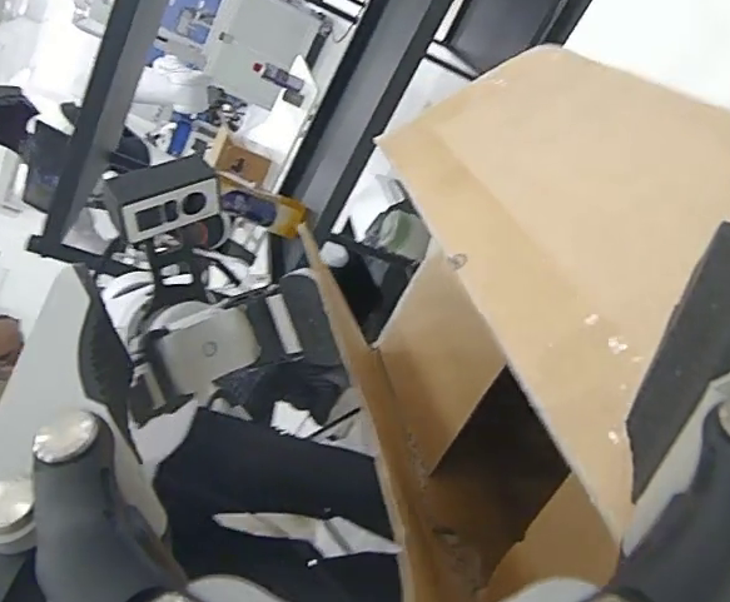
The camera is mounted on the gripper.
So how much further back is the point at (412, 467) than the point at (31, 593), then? 0.246 metres
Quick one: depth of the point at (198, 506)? 0.994 metres
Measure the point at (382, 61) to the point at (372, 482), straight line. 0.708 metres
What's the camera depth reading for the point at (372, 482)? 1.114 metres
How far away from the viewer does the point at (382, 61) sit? 0.821 metres
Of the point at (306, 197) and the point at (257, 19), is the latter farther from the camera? Yes
